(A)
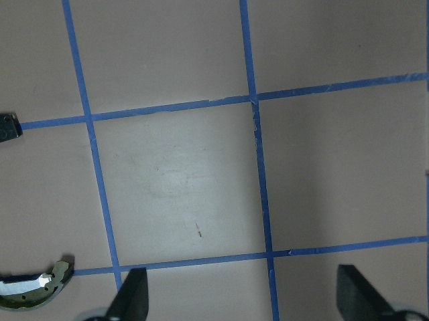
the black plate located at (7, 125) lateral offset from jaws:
Left by 12.4in
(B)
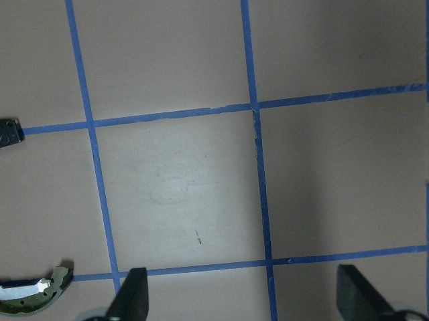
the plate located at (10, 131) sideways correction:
Left by 12.3in
